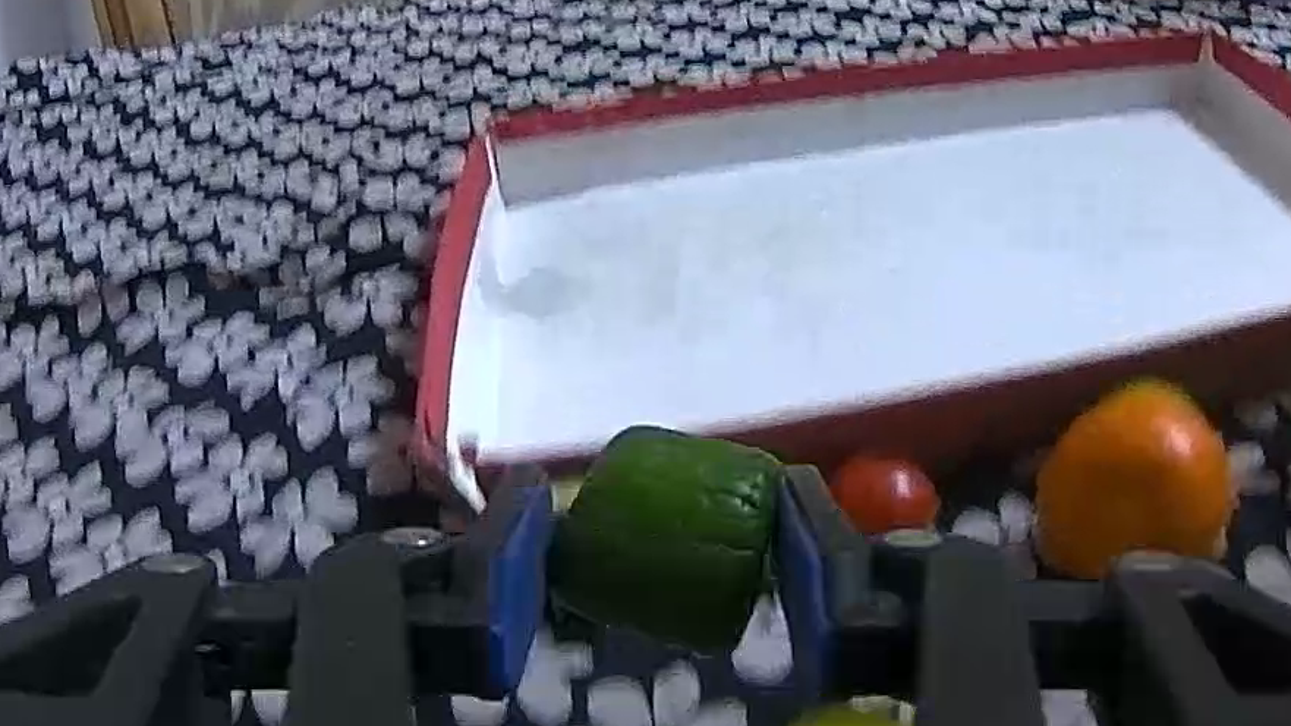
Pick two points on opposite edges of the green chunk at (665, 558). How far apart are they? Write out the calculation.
Actual span ≈ 2.7 cm
Opposite edges: (650, 638), (690, 436)
Apparent span = √((690 − 650)² + (638 − 436)²) = 206 px
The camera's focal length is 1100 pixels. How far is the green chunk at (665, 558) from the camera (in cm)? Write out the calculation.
Depth = focal length × actual span ÷ apparent span = 1100 × 2.7 ÷ 206 = 14.4 cm
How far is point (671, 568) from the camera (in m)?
0.13
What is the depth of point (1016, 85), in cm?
42.8
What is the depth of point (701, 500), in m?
0.13
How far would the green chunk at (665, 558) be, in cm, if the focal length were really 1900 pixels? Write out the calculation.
Depth = focal length × actual span ÷ apparent span = 1900 × 2.7 ÷ 206 = 24.9 cm
